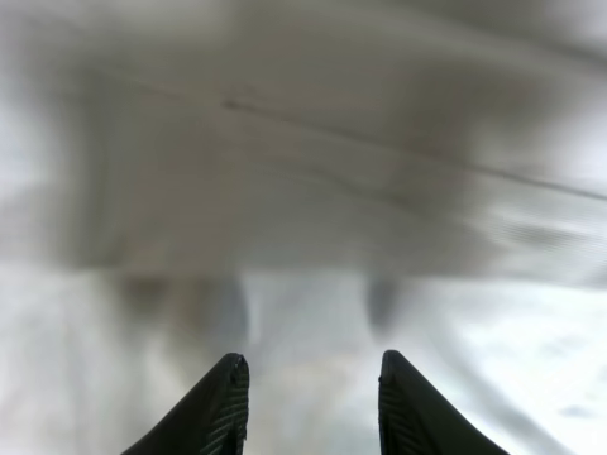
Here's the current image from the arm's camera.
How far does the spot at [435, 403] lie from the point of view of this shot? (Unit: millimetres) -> I'd say 69 millimetres.
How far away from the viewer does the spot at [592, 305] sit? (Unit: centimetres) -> Close to 11.3 centimetres.
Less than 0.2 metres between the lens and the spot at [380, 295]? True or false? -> True.
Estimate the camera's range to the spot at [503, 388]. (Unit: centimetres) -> I'd say 12.2 centimetres.
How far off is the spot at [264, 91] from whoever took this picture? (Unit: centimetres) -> It's about 8.1 centimetres away.
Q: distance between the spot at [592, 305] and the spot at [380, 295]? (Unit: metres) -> Roughly 0.062 metres in a straight line.
